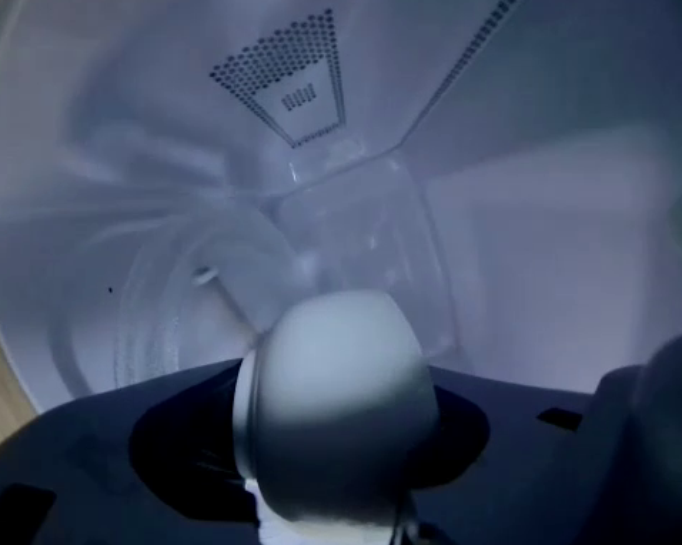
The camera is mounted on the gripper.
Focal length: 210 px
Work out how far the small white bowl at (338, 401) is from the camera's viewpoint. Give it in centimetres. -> About 6.9 cm.
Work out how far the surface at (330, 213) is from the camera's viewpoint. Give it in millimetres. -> Its depth is about 250 mm.
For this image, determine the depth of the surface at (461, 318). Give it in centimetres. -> Around 24.5 cm.
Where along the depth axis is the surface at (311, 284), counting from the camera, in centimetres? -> About 26.2 cm from the camera.
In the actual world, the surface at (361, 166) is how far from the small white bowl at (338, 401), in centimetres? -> About 23.4 cm apart.
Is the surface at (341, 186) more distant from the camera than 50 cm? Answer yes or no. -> no
